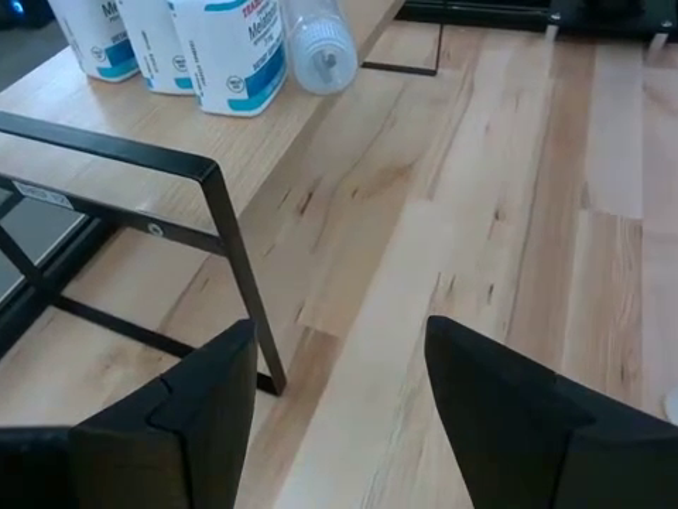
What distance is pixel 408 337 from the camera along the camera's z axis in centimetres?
31.0

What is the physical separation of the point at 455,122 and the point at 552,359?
256 millimetres

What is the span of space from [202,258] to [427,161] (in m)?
0.22

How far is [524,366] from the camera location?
8.0 cm

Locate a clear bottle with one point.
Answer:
(318, 43)

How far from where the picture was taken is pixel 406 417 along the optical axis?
10.86 inches

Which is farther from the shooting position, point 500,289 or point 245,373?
point 500,289

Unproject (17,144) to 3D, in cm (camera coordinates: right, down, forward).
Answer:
(-16.7, -5.7, 22.2)

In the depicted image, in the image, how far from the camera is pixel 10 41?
2.65m

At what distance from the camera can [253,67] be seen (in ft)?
0.69

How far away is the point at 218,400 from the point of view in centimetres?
7.2

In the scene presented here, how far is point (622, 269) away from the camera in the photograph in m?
0.34

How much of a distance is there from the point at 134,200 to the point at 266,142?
0.215 ft

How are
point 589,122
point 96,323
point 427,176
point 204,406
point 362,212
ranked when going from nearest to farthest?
point 204,406 → point 96,323 → point 362,212 → point 427,176 → point 589,122

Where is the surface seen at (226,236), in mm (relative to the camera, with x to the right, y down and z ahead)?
(-44, -7, 176)

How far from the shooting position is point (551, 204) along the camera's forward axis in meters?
0.38

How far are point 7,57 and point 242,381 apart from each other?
331.8 cm

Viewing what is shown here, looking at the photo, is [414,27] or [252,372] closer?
[252,372]
